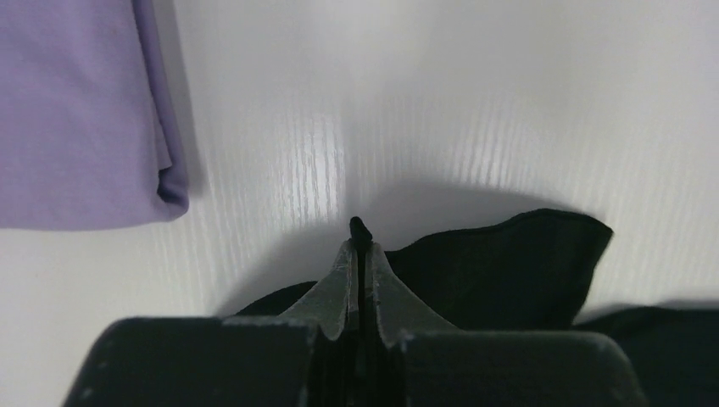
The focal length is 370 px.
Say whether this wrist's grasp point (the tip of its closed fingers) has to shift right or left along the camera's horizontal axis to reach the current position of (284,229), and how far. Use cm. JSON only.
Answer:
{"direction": "left", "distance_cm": 4.1}

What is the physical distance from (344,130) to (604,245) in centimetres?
14.1

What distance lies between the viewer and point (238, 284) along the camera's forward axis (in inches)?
7.89

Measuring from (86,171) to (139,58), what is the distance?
0.053m

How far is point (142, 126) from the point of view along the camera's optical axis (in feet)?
0.494

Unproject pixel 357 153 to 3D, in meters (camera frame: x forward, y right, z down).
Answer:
(0.176, -0.004, -0.026)

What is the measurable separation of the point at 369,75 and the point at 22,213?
167mm

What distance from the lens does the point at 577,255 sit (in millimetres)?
182

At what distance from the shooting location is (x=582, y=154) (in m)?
0.171

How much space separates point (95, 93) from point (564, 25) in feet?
0.648

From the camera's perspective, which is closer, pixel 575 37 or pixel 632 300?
pixel 575 37

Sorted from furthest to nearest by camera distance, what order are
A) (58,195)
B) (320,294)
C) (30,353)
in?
(30,353) > (58,195) > (320,294)

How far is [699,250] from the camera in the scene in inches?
7.17

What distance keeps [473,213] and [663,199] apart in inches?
3.60

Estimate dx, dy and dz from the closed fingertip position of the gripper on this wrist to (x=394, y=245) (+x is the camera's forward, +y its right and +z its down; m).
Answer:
(0.040, 0.016, 0.002)

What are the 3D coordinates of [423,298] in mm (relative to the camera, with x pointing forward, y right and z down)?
(190, 30, 48)

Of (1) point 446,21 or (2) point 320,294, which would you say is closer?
(2) point 320,294

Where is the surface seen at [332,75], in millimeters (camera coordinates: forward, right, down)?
(166, -15, -60)

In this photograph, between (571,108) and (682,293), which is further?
(682,293)

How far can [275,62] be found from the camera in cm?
16.6

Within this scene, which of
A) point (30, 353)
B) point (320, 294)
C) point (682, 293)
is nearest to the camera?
point (320, 294)

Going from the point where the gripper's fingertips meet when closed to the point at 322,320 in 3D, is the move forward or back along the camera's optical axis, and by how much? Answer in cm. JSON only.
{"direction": "back", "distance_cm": 7.5}

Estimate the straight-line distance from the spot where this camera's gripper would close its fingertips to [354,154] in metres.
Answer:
0.051

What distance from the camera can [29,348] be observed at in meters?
0.220

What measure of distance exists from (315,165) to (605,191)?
0.463 ft

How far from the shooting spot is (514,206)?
7.10 inches

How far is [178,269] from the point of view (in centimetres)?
20.0
